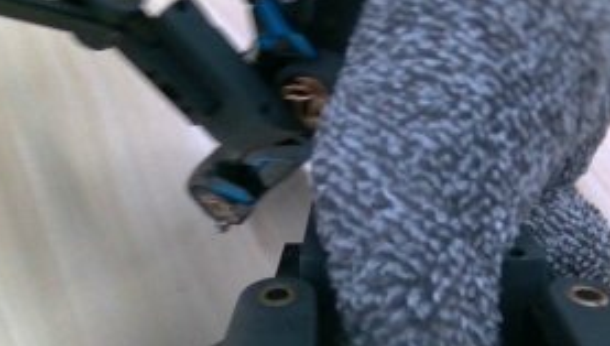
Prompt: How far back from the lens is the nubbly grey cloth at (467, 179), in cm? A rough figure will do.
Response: It's about 7 cm away.

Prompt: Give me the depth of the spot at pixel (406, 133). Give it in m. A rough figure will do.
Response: Close to 0.07 m.

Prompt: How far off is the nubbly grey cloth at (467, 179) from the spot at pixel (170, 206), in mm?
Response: That's roughly 187 mm.

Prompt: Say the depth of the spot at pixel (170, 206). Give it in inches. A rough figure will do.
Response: Around 9 in.

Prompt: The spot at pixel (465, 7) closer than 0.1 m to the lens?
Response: yes

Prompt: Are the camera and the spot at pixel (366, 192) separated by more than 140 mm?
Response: no

